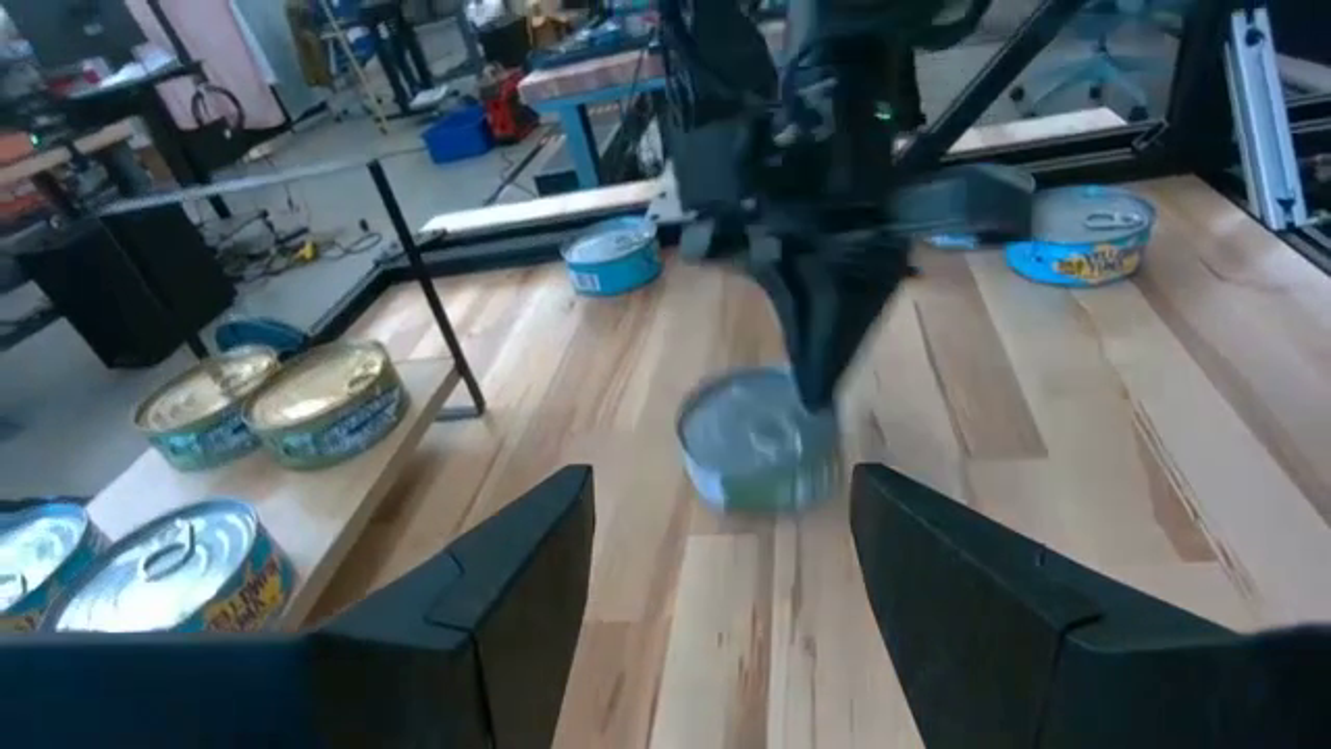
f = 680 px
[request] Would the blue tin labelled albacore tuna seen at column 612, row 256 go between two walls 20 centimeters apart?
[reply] yep
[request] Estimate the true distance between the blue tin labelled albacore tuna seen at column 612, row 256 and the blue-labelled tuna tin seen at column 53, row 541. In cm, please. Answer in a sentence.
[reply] As the crow flies, the blue tin labelled albacore tuna seen at column 612, row 256 to the blue-labelled tuna tin seen at column 53, row 541 is 38.7 centimeters.
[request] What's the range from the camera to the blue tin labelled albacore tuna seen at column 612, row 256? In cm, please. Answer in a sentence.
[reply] Along the camera's viewing axis, the blue tin labelled albacore tuna seen at column 612, row 256 is 55.8 centimeters out.
